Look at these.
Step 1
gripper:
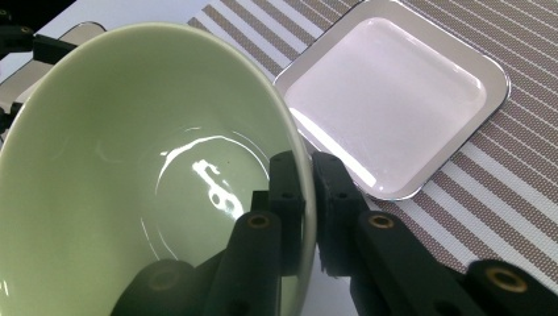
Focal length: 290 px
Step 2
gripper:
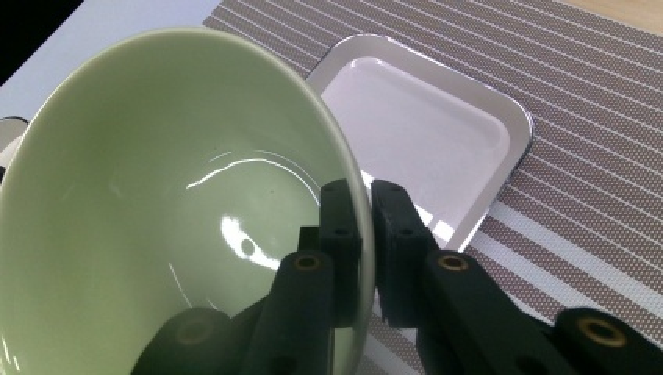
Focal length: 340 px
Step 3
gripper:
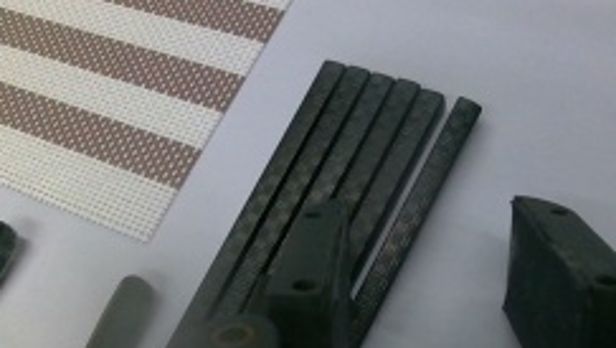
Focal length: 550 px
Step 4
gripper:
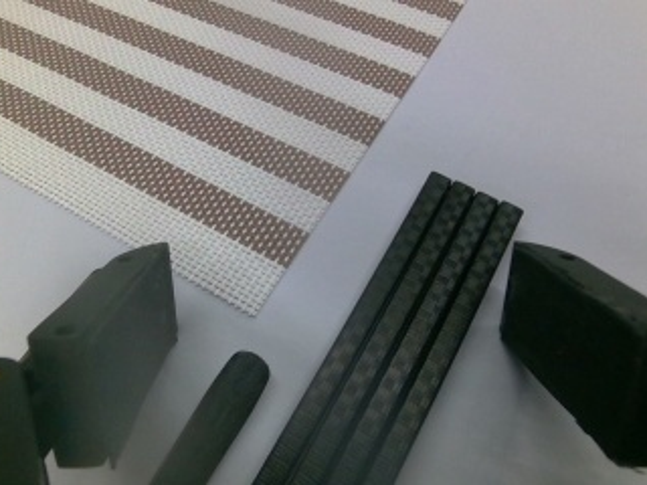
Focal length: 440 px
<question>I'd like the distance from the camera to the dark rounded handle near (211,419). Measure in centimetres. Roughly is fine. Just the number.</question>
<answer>9</answer>
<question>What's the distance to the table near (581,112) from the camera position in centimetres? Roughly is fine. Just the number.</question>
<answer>14</answer>
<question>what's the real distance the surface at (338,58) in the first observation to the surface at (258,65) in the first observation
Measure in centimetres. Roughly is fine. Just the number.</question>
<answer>8</answer>
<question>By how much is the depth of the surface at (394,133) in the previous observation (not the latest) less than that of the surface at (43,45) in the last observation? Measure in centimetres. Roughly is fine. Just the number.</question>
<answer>2</answer>
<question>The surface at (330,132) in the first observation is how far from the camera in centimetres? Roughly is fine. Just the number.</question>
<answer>25</answer>
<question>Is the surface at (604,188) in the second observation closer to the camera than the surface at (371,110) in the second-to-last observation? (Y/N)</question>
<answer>N</answer>
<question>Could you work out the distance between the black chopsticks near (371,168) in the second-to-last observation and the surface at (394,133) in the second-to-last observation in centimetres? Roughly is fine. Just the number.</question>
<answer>1</answer>
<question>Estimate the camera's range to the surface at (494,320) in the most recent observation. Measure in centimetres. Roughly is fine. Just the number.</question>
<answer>11</answer>
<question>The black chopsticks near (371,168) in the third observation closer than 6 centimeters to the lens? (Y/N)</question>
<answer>N</answer>
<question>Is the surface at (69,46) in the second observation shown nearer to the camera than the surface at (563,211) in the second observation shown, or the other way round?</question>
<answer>surface at (563,211) in the second observation shown</answer>
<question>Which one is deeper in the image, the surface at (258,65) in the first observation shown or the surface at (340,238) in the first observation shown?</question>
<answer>surface at (258,65) in the first observation shown</answer>
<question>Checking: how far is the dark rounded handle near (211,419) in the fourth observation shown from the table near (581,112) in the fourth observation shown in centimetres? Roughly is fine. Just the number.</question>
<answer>14</answer>
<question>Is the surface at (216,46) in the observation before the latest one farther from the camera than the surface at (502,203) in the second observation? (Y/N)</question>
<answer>N</answer>
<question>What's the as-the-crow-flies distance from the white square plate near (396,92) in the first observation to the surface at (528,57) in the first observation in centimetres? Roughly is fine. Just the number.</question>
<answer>11</answer>
